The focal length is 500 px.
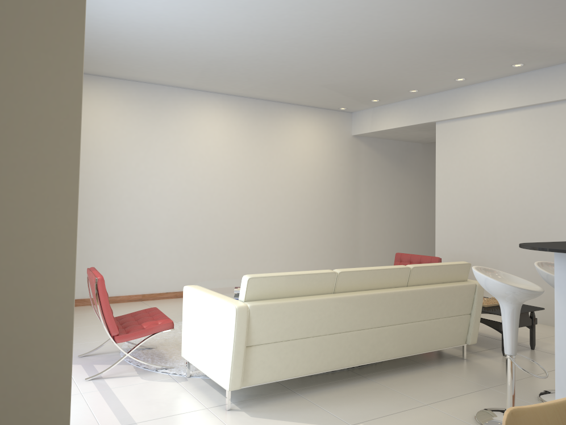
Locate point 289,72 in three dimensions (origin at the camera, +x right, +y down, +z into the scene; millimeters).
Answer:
(87, -1869, 6632)

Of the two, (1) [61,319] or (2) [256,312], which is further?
(2) [256,312]

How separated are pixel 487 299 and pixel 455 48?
8.97ft

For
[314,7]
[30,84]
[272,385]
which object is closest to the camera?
[30,84]

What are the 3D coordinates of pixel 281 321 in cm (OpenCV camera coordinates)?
(-1, 76, 359)

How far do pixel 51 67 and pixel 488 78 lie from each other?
657 centimetres

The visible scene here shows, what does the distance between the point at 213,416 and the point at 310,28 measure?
3.62 metres

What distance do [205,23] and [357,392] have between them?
3.62 metres

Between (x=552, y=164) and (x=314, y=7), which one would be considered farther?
(x=552, y=164)

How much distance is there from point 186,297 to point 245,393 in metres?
0.88

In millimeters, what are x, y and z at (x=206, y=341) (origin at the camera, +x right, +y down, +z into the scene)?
(-564, 948, 3772)

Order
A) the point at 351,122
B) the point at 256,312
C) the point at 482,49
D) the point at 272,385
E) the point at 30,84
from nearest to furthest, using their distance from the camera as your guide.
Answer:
1. the point at 30,84
2. the point at 256,312
3. the point at 272,385
4. the point at 482,49
5. the point at 351,122

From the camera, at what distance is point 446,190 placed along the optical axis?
25.0 ft

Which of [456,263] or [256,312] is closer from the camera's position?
[256,312]

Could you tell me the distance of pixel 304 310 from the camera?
368cm

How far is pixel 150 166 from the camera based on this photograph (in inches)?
291

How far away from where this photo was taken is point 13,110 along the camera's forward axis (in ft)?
4.30

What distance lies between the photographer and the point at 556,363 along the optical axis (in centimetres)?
306

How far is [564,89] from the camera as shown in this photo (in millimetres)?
6004

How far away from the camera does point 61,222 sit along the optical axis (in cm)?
138

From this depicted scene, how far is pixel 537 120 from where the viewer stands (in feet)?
20.9

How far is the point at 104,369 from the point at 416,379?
8.58 ft

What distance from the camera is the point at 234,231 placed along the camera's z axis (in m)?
8.14
